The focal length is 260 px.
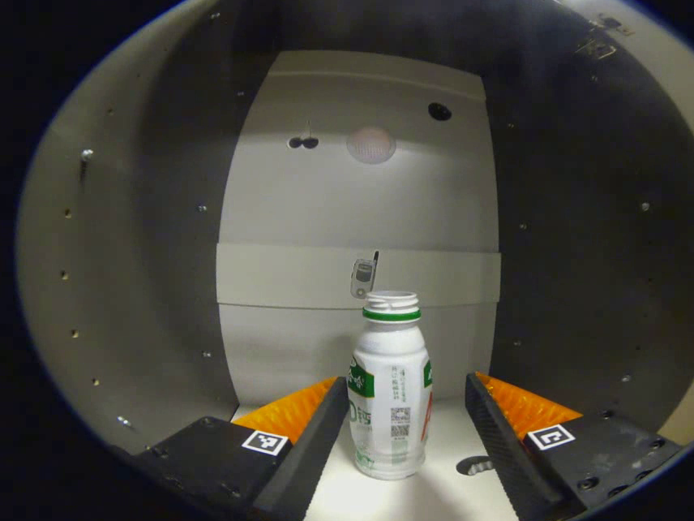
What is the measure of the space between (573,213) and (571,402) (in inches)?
8.76

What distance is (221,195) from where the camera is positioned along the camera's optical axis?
0.272 metres

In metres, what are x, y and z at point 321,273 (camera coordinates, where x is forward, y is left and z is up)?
(0.291, 0.029, -0.016)

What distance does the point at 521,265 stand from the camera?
26.0 centimetres

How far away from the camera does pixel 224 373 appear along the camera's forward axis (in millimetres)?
264

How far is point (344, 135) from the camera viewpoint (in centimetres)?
28.7

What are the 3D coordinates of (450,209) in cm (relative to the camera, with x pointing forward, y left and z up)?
(29.8, -12.7, 7.2)

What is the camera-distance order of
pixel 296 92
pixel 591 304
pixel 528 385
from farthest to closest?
1. pixel 296 92
2. pixel 528 385
3. pixel 591 304

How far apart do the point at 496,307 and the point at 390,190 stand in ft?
0.749

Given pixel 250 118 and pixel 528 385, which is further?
pixel 250 118

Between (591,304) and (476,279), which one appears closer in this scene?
(591,304)

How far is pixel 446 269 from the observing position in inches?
11.76

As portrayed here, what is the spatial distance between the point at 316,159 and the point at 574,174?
28.5 centimetres

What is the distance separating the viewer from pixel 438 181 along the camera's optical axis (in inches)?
11.62

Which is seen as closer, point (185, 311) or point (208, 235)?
point (185, 311)

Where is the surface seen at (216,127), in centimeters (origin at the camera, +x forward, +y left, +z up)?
(21.6, 14.6, 15.3)

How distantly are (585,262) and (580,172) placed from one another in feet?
0.330

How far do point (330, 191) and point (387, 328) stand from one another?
0.194 meters

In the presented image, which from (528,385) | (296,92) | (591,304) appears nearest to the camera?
(591,304)

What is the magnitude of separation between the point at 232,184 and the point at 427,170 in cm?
24.1

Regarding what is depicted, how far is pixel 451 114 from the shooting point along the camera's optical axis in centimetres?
29.1

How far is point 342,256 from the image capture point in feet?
0.959

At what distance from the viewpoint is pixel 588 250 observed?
0.158 meters
